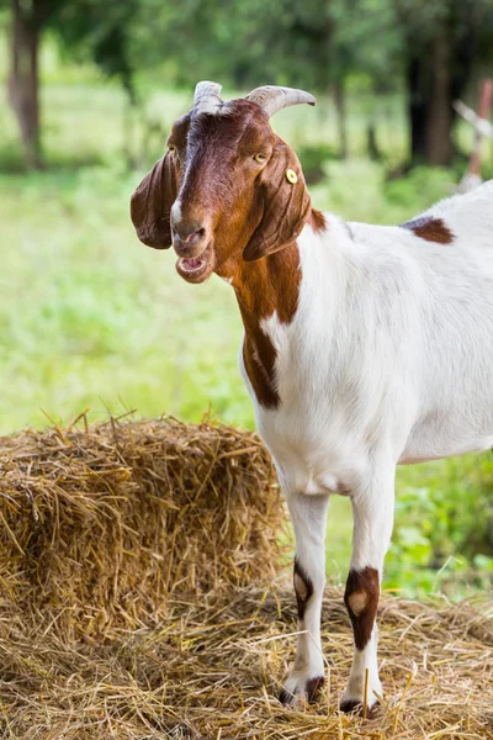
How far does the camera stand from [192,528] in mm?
3873

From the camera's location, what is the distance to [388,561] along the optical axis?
5461mm

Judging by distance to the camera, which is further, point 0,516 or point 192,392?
point 192,392

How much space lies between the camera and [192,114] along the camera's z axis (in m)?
2.56

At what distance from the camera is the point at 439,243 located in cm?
332

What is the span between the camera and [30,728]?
118 inches

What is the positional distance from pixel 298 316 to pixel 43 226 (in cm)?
943

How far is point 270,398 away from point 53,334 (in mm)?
5896

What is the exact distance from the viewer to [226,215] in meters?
2.52

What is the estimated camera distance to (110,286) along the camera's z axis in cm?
962

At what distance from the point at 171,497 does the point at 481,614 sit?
52.8 inches

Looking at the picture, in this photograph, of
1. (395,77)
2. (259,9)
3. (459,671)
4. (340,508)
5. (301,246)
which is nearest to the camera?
(301,246)

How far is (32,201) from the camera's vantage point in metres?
13.1

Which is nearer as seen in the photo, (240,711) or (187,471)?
(240,711)

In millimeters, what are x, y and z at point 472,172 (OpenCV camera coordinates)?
(1510, -1320, 6594)

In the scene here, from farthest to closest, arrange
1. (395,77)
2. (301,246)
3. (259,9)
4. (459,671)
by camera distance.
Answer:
1. (395,77)
2. (259,9)
3. (459,671)
4. (301,246)

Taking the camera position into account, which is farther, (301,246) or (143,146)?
(143,146)

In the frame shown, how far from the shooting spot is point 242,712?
3.14 m

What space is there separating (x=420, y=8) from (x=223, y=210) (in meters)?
10.9

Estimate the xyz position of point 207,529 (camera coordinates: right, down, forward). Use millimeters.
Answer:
(-153, 631, 3902)

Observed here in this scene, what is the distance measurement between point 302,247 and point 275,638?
54.6 inches

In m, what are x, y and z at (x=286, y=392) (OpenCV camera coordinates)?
(0.12, 0.07, 2.99)

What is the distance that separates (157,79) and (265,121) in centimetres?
1347
